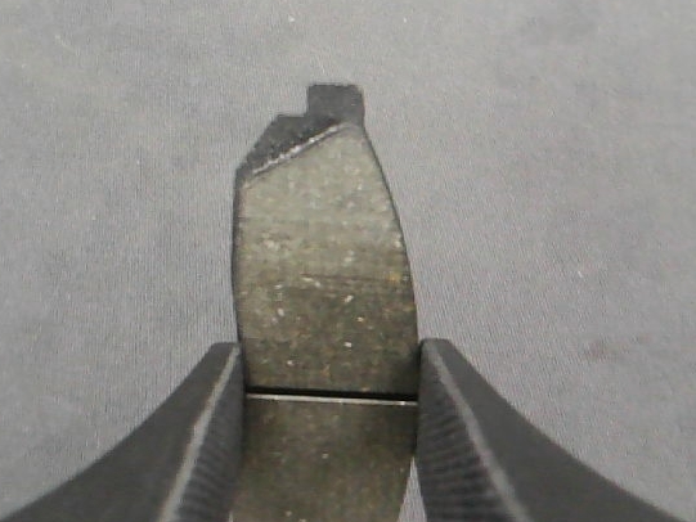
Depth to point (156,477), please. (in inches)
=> roughly 3.0 in
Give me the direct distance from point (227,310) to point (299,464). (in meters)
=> roughly 0.185 m
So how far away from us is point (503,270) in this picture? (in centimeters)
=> roughly 31.6 cm
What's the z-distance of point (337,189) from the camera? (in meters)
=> roughly 0.115 m
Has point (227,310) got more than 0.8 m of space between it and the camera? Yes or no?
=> no
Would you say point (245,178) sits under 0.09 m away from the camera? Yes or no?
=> no
